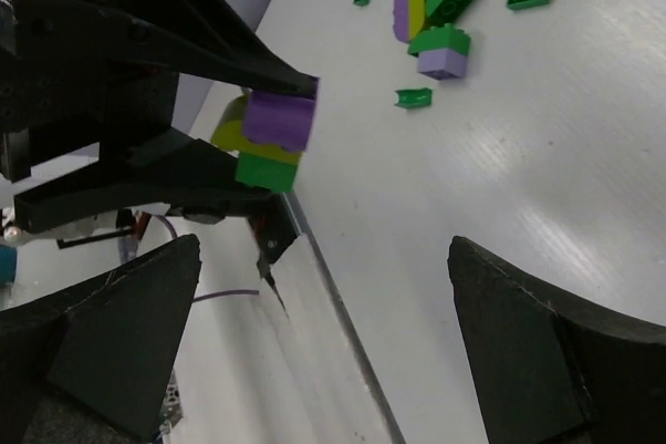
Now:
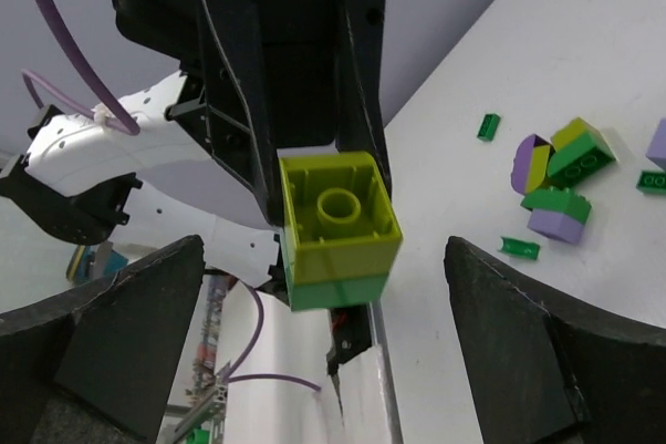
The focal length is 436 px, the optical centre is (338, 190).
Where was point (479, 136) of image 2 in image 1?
[356, 2]
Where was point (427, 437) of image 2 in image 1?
[366, 295]
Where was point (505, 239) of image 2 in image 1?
[399, 92]
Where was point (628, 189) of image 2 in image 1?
[499, 11]
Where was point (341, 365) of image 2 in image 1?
[272, 266]
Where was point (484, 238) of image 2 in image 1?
[379, 100]
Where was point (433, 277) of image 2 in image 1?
[339, 152]
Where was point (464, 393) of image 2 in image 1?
[390, 245]
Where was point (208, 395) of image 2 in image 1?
hidden
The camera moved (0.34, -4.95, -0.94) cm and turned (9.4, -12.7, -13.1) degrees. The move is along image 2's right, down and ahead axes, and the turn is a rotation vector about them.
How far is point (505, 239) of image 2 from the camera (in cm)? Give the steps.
Match in image 1: (399, 92)
Lens distortion: small
Corrected for the turn = (399, 92) rotated by (-9.4, 12.7, 13.1) degrees = (513, 189)
Parallax in y = 189 − 239 = -50 px
Pixels from centre = 189 − 190 = -1 px
Depth = (focal length × move down − pixels from centre × move ahead) ÷ parallax = (436 × (-4.95) − (-1) × (-0.94)) ÷ (-50) = (-2158.2 − 0.94) ÷ (-50) = -2159.14 ÷ (-50) = 43.2 cm
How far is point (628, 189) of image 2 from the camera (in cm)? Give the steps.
Match in image 1: (499, 11)
Lens distortion: small
Corrected for the turn = (499, 11) rotated by (-9.4, 12.7, 13.1) degrees = (642, 128)
Parallax in y = 128 − 189 = -61 px
Pixels from centre = 128 − 190 = -62 px
Depth = (focal length × move down − pixels from centre × move ahead) ÷ parallax = (436 × (-4.95) − (-62) × (-0.94)) ÷ (-61) = (-2158.2 − 58.28) ÷ (-61) = -2216.48 ÷ (-61) = 36.3 cm
